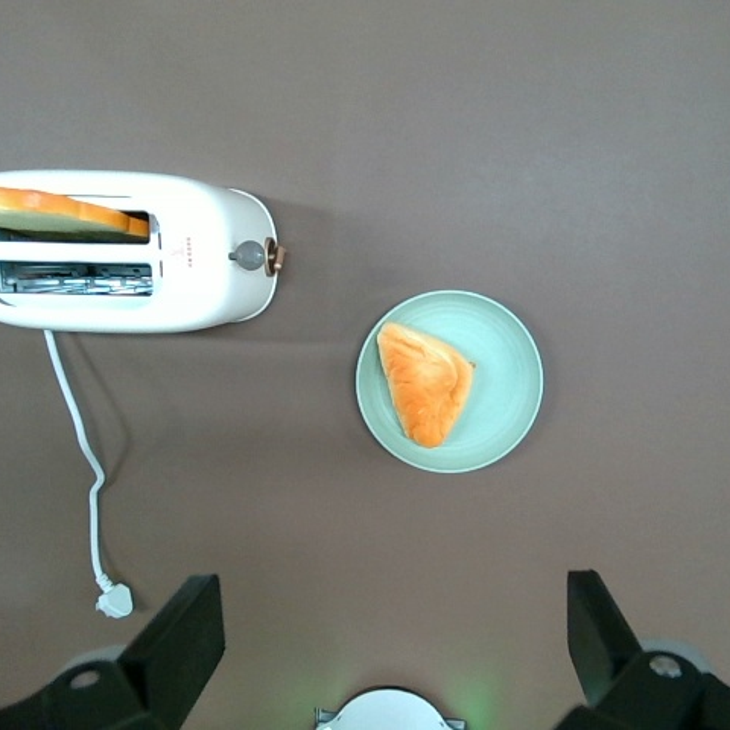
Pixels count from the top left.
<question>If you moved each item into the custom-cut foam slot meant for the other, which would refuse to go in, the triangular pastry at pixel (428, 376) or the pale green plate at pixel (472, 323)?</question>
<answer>the pale green plate</answer>
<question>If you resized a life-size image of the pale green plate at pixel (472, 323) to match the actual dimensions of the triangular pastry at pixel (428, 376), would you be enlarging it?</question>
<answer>no</answer>
